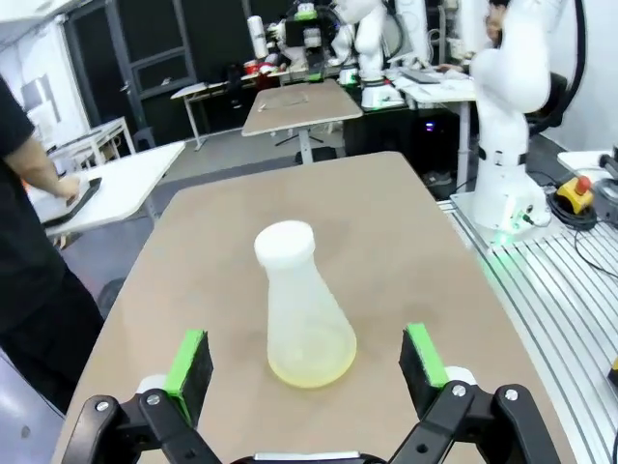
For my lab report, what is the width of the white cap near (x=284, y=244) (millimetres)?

51mm.

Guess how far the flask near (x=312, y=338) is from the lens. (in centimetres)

33.2cm.

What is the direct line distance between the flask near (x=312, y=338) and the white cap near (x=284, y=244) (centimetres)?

10.2cm.

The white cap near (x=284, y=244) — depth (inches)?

11.7in.

